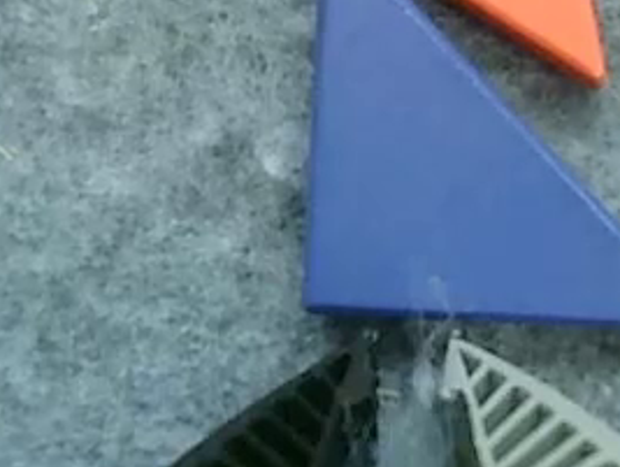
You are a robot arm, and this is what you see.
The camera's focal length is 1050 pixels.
<question>Please tell me the depth of the surface at x=440, y=98 as seen from the camera. [m]</question>
<answer>Approx. 0.123 meters.</answer>
<question>How much is the distance from the dark-blue triangle @ x=433, y=196 to the surface at x=251, y=61 (m)?</question>
<answer>Approx. 0.031 meters.</answer>
<question>Would you say the dark-blue triangle @ x=433, y=196 sits under 0.19 meters away from the camera?</question>
<answer>Yes.</answer>
<question>In terms of depth, which comes first from the camera: the surface at x=577, y=245 or the surface at x=19, y=405?</question>
<answer>The surface at x=577, y=245.</answer>
<question>What distance is the surface at x=226, y=412 from the camera at (m)?</question>
<answer>Approx. 0.135 meters.</answer>
